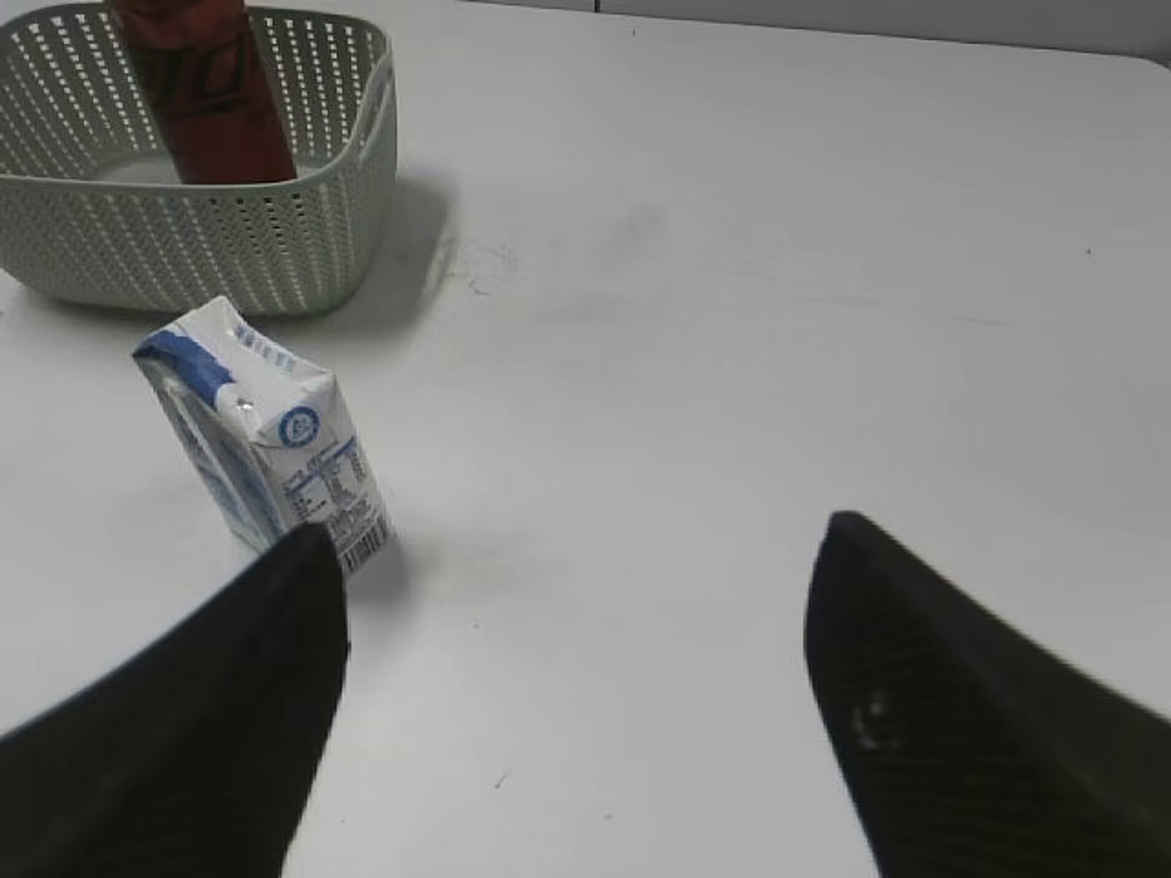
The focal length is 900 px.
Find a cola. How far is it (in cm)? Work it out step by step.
Pixel: (211, 94)
Edge pixels: (149, 105), (265, 69)
Size in the image = √((265 - 149)² + (105 - 69)²) = 121 px
Actual size ≈ 5.2 cm
Depth = focal length · actual size / size in the image = 900 · 5.2 / 121 = 38.7 cm
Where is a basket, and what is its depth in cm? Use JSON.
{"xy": [222, 227], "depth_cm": 37.8}
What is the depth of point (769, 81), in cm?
58.1
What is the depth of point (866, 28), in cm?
62.1
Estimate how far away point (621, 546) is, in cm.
36.1
